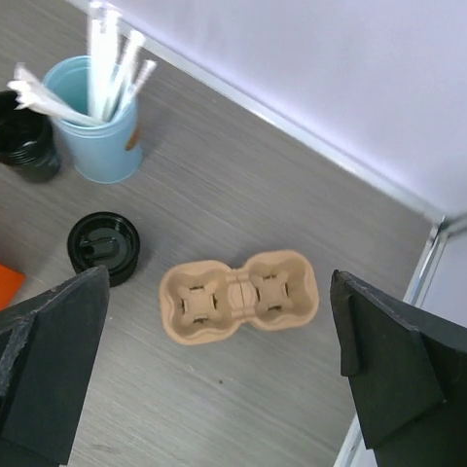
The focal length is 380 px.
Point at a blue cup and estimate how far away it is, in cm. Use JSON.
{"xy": [105, 151], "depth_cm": 50.0}
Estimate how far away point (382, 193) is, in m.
0.66
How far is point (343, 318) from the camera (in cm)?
13.2
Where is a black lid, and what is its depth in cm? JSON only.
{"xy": [103, 238], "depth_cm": 50.7}
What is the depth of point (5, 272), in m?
0.47
